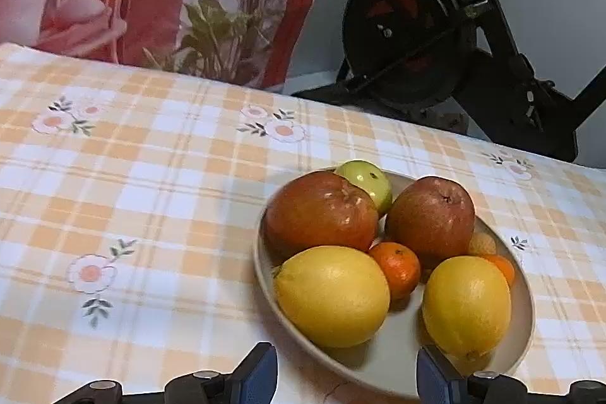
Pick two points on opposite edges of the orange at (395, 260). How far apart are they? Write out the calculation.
True size ≈ 3.5 cm
Endpoints: (386, 242), (411, 291)
Size in pixels = sqrt((411 - 386)^2 + (291 - 242)^2) = 55 px
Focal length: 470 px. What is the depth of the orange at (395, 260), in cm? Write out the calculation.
Distance from the camera = focal length * true size / size in pixels = 470 * 3.5 / 55 = 29.9 cm
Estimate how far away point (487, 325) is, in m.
0.262
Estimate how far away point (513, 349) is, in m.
0.287
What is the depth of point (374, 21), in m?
1.378
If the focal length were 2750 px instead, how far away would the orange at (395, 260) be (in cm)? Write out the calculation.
Distance from the camera = focal length * true size / size in pixels = 2750 * 3.5 / 55 = 175.0 cm
